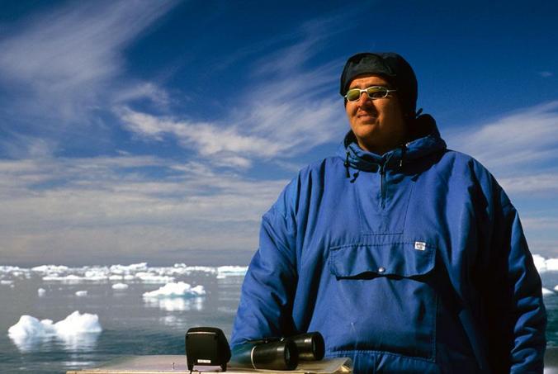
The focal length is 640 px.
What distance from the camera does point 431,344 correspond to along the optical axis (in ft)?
5.47

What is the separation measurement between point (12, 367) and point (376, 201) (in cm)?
1327

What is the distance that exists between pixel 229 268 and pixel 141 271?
11.4m

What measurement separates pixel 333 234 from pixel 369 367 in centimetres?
38

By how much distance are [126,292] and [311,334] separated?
30893mm

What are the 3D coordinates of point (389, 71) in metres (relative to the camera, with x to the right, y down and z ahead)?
(0.32, -0.34, 1.86)

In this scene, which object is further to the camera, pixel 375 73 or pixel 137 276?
pixel 137 276

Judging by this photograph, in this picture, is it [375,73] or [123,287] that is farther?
[123,287]

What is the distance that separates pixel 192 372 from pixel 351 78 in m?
1.04

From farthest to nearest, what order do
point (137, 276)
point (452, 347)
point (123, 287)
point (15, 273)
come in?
point (15, 273) → point (137, 276) → point (123, 287) → point (452, 347)

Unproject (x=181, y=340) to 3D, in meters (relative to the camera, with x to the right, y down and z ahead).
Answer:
(-2.44, 3.84, 15.95)

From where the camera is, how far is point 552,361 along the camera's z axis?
3.30 meters

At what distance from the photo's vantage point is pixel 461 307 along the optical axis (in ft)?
5.68

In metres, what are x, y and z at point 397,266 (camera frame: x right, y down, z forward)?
(0.32, 0.21, 1.70)

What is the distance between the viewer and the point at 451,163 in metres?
1.89

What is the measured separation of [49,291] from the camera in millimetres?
33375

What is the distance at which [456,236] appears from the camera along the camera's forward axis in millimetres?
1766

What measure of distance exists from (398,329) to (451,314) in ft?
0.54

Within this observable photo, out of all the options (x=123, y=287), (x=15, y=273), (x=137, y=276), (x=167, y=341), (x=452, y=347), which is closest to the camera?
(x=452, y=347)

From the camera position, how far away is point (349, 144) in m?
1.94

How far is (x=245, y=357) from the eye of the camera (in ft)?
4.52

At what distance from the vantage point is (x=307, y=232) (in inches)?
73.9

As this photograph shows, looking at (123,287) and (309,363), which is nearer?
(309,363)
